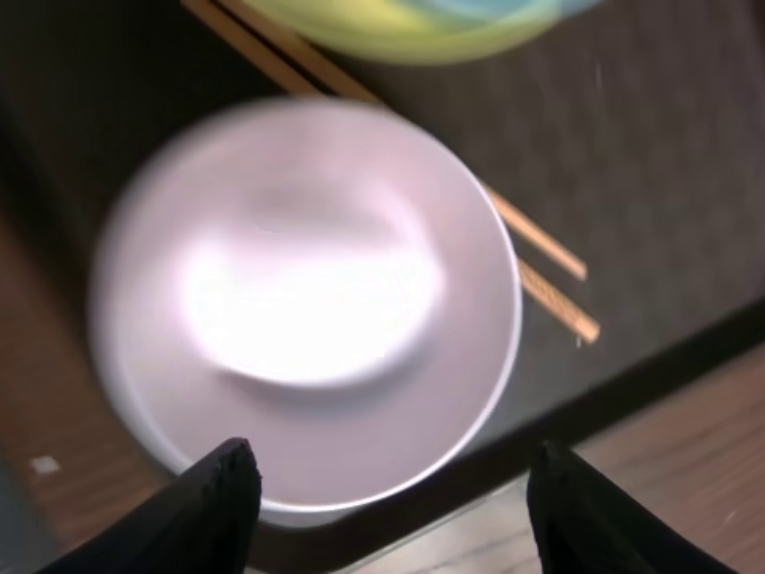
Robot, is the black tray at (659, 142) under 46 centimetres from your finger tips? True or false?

true

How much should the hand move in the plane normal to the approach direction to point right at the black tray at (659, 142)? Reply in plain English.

The sideways and vertical offset from the gripper's axis to the black tray at (659, 142) is 11.2 centimetres to the right and 3.3 centimetres up.

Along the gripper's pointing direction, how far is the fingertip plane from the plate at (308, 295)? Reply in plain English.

Along where the gripper points, the separation between its tips and the plate at (308, 295) is 10.3 centimetres.

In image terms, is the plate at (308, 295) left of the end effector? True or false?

true

